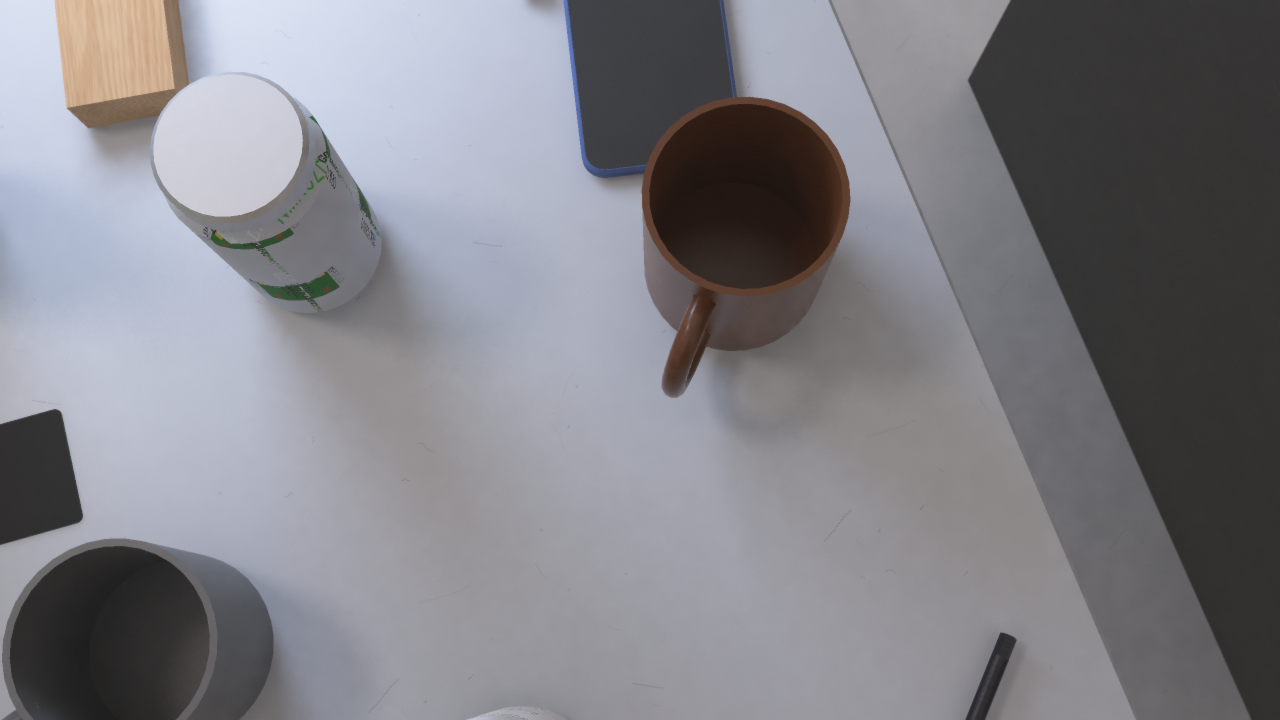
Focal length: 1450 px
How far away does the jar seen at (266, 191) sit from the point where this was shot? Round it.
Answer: Roughly 21 inches.
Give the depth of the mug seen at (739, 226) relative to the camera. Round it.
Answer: Roughly 27 inches.
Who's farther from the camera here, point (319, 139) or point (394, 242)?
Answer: Point (394, 242).
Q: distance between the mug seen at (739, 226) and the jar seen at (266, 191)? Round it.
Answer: Roughly 9 inches.
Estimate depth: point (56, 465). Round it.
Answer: Roughly 26 inches.
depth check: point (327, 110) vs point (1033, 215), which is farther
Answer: Point (1033, 215).
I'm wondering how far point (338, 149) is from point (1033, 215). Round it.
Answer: Roughly 40 inches.
